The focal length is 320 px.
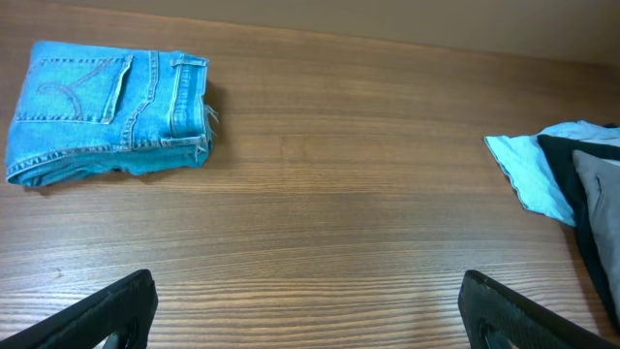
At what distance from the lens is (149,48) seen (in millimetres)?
537

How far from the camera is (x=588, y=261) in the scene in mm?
487

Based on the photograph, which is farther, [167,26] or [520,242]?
[167,26]

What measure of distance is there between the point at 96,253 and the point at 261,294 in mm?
194

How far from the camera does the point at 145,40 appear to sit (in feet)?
1.790

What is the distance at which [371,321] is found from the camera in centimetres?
38.1

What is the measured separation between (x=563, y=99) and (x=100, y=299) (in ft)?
3.029

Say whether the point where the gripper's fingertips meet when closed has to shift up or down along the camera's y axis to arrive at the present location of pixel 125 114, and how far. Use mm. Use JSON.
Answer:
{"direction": "up", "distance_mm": 109}

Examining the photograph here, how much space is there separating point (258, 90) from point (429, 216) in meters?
0.346

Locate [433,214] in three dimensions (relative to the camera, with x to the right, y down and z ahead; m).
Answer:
(0.187, 0.060, 0.479)

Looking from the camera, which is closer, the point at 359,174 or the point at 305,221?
the point at 305,221

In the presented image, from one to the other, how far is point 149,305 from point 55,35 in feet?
2.038

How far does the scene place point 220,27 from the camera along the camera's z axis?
1.972ft

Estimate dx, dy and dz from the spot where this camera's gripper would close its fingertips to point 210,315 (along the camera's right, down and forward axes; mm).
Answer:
(-111, 123, 254)

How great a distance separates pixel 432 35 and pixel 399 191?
0.416 meters

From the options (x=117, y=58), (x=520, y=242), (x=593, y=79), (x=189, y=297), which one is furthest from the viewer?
(x=593, y=79)

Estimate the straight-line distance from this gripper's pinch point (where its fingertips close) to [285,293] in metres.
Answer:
0.303

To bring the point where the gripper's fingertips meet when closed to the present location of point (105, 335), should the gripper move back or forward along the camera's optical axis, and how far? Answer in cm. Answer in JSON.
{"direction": "back", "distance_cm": 2.3}

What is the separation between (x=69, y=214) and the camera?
373 millimetres

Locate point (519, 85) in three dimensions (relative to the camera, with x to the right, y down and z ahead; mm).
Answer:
(474, -203, 707)

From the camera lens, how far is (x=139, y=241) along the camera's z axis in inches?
14.70

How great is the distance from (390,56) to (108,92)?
52.5cm

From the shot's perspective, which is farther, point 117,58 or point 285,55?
point 285,55

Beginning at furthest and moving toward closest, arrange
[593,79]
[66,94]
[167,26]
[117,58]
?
[593,79] > [167,26] > [117,58] > [66,94]

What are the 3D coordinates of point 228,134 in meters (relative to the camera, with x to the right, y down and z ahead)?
(-0.126, -0.063, 0.479)

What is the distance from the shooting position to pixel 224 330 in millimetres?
344

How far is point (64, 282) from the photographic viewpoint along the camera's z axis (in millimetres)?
336
